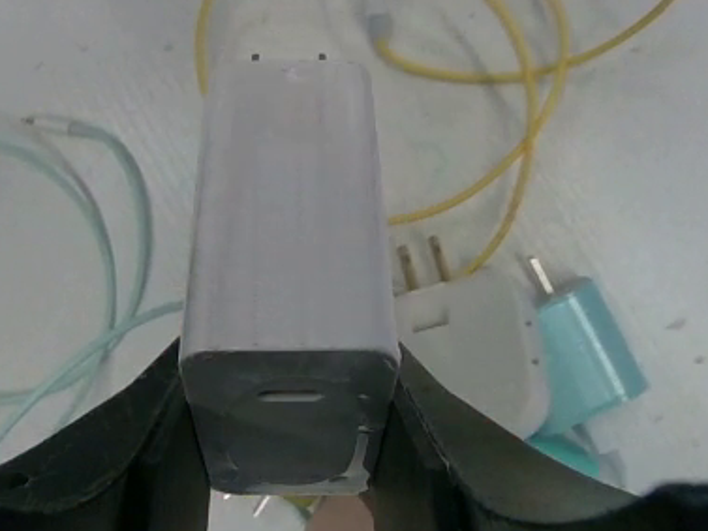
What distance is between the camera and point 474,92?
0.923 ft

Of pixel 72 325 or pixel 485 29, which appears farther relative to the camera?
pixel 72 325

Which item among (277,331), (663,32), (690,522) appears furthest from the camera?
(663,32)

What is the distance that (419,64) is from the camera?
0.281 metres

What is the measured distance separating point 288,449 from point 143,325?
199mm

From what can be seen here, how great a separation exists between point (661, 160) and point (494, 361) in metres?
0.100

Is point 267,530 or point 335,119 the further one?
point 267,530

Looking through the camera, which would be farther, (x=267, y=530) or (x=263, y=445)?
(x=267, y=530)

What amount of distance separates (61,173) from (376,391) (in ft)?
0.780

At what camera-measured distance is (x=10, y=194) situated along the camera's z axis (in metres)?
0.301

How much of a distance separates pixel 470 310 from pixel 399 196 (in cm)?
5.8

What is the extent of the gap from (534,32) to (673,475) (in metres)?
0.172

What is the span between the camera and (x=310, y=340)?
0.095 metres

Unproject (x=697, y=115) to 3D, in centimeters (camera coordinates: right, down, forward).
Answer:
(12.4, -5.4, 27.5)

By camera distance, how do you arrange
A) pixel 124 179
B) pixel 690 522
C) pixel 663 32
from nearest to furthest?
1. pixel 690 522
2. pixel 663 32
3. pixel 124 179

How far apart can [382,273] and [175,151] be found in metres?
0.212

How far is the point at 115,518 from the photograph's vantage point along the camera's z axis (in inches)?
2.61

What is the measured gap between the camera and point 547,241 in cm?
28.2

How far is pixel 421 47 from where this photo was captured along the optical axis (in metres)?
0.282

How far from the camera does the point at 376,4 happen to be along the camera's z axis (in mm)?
282

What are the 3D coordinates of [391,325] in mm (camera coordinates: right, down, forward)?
(5, 8, 100)

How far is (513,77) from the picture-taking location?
0.913 feet

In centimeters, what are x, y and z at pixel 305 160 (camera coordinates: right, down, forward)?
(-0.7, -1.5, 10.4)
